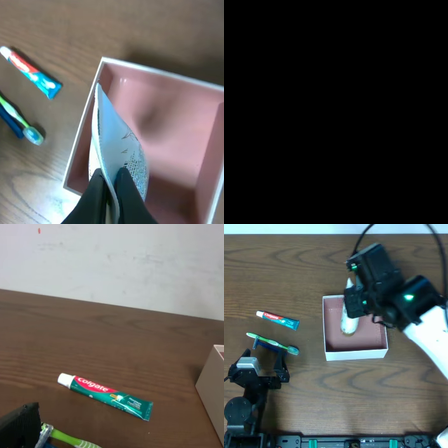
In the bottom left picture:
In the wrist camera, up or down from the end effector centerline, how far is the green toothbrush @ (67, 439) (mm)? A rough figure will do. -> 140 down
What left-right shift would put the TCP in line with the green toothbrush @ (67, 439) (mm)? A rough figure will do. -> 79 to the left
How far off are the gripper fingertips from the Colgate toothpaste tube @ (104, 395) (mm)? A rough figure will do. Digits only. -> 214
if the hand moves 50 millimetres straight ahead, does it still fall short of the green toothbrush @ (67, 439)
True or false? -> True.
